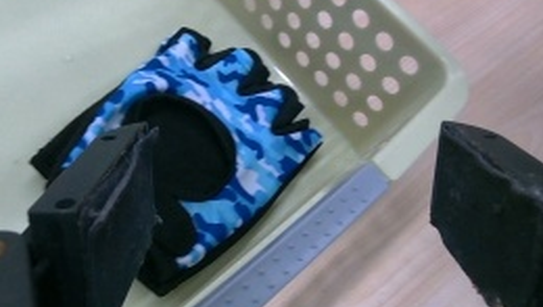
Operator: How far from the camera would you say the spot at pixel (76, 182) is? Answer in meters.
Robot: About 0.073 m from the camera.
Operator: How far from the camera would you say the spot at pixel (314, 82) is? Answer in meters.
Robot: About 0.249 m from the camera.
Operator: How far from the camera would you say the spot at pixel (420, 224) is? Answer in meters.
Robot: About 0.245 m from the camera.
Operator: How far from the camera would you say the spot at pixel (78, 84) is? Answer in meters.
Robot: About 0.229 m from the camera.
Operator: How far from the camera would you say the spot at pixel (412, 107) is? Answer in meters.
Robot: About 0.200 m from the camera.
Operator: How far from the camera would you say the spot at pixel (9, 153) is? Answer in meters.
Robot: About 0.206 m from the camera.
